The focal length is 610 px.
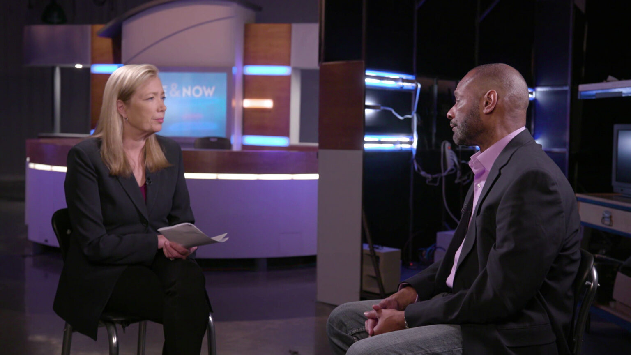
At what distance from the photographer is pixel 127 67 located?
2.38 meters

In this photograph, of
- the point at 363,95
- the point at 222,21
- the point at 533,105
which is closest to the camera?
the point at 363,95

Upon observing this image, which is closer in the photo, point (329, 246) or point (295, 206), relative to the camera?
point (329, 246)

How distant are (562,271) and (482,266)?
211mm

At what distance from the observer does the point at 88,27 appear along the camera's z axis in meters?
9.53

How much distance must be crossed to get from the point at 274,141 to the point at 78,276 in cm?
631

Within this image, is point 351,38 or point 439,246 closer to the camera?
point 351,38

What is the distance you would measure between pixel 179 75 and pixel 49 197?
10.7ft

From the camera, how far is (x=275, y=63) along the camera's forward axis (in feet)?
27.4

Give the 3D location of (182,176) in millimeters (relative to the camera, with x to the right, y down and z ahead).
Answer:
(-559, -6, 2553)

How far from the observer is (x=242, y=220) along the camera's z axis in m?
5.62

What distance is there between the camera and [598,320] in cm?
424

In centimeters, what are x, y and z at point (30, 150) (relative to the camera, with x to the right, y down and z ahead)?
(-296, -28, 630)

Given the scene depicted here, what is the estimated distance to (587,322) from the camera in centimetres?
398

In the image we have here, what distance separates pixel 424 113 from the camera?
5.72 m

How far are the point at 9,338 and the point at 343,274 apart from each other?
220cm

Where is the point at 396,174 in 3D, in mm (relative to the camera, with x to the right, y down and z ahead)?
(730, -32, 5488)

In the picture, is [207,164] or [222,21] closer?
[207,164]

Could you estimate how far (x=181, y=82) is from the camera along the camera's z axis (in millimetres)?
8711

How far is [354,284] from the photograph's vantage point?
439 cm

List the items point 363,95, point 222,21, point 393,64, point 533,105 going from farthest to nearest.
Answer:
point 222,21
point 533,105
point 393,64
point 363,95

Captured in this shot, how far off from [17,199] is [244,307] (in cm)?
803

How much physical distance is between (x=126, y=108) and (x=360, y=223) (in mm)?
2289
